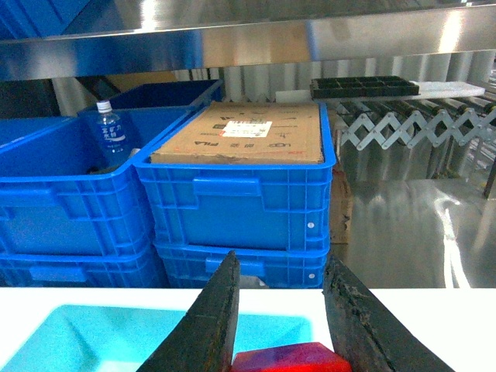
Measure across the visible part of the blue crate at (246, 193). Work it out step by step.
Real size ≈ 30.4 cm
Edge pixels: (153, 215), (331, 174)
Apparent size = √((331 − 153)² + (215 − 174)²) = 183 px
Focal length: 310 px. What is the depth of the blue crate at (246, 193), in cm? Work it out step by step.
Depth = focal length × real size ÷ apparent size = 310 × 30.4 ÷ 183 = 51.5 cm
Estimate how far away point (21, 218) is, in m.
0.523
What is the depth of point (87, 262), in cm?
55.1
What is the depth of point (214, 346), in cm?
6.8
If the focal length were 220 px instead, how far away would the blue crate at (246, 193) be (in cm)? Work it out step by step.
Depth = focal length × real size ÷ apparent size = 220 × 30.4 ÷ 183 = 36.5 cm
